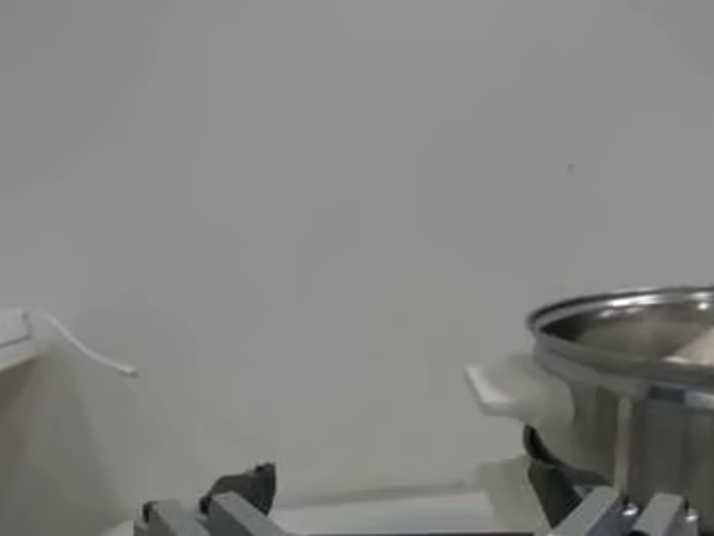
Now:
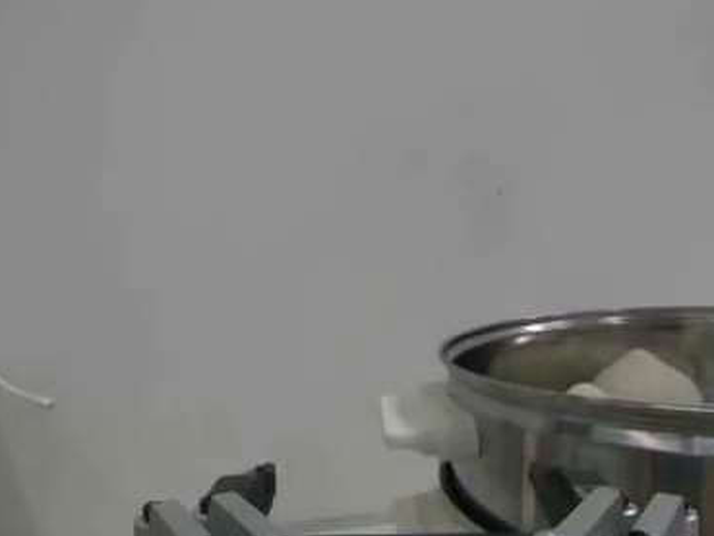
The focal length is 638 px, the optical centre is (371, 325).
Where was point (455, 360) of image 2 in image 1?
[544, 330]
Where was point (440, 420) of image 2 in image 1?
[533, 388]
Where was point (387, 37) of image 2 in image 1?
[461, 12]
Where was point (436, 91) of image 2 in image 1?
[508, 66]
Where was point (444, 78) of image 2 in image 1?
[517, 53]
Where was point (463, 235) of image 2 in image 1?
[532, 211]
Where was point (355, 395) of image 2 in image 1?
[421, 369]
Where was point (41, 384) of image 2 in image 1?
[122, 352]
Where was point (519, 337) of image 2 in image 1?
[604, 311]
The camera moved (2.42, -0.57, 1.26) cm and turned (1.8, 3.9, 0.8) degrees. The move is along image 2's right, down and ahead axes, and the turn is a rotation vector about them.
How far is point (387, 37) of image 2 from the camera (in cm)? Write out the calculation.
Same point in image 1: (461, 12)
Lens distortion: small
With the camera's turn undone = (461, 12) rotated by (-1.8, -3.9, -0.8) degrees = (412, 38)
Shift in x = 412 - 387 = 25 px
Pixels from centre = 412 - 371 = 41 px
Depth = (focal length * move right - pixels from centre * move ahead) / shift = (638 * 2.42 - 41 * 1.26) / 25 = (1543.96 - 51.66) / 25 = 1492.3 / 25 = 59.7 cm
